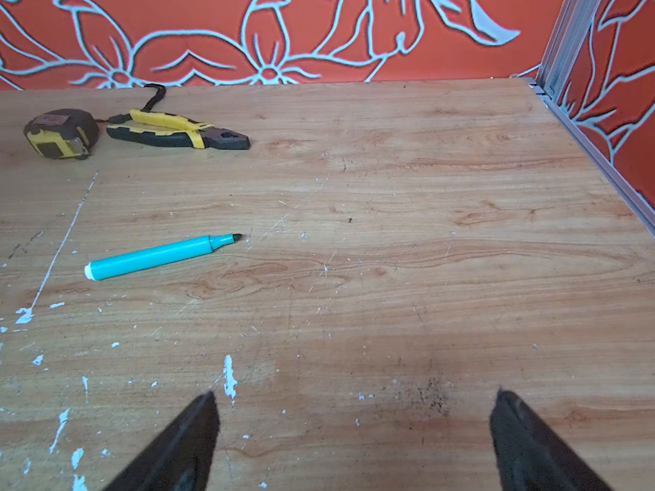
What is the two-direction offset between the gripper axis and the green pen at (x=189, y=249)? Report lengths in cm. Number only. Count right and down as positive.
-14.1, 7.1
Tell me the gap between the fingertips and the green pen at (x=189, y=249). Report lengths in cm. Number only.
24.9
